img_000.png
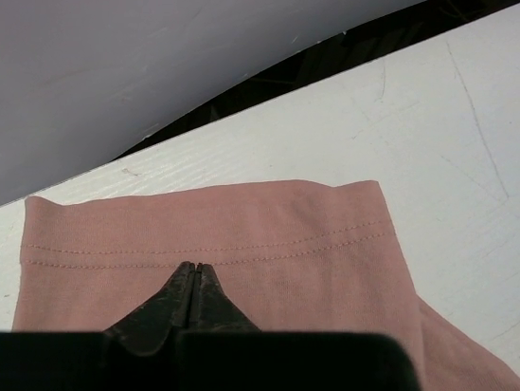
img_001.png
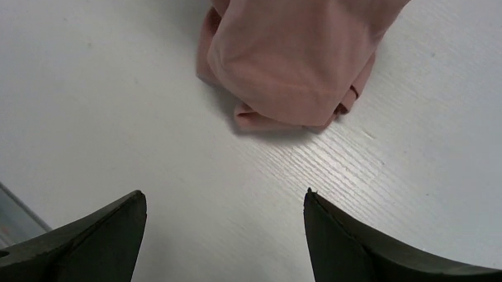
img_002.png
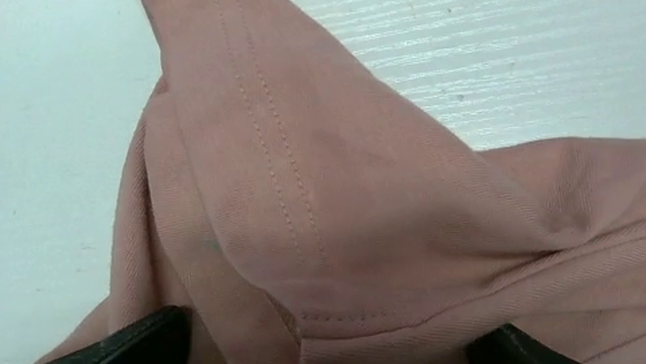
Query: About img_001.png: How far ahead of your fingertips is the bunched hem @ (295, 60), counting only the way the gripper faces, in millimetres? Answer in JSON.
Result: {"value_mm": 98}
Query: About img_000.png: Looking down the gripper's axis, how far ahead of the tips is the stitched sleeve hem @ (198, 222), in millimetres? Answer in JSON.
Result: {"value_mm": 23}
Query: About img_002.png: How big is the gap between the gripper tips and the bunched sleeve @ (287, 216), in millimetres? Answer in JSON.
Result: {"value_mm": 32}
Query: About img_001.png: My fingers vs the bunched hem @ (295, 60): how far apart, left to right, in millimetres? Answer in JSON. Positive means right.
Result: {"right_mm": 42}
